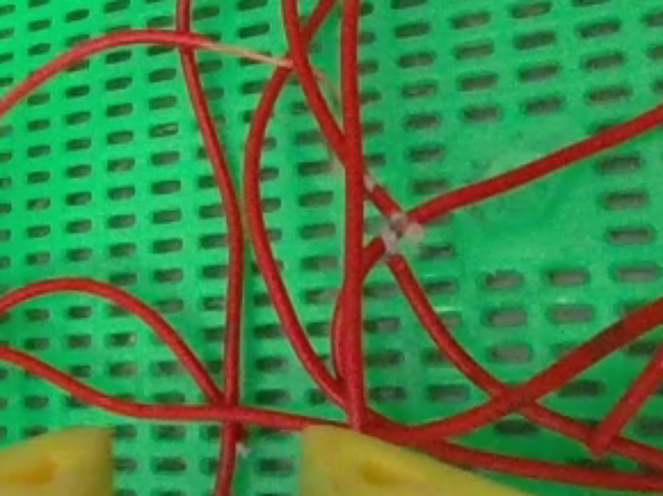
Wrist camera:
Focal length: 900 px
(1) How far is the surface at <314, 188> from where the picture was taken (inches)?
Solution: Somewhere near 7.4 in.
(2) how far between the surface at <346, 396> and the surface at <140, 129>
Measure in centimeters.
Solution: 7.9 cm or so.
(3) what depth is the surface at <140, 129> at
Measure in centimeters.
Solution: It's 20.3 cm away.
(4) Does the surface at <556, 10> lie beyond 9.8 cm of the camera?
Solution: yes
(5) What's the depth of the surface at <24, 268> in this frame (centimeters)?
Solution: I'd say 20.9 cm.
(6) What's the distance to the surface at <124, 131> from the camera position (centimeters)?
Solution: Roughly 20.5 cm from the viewpoint.
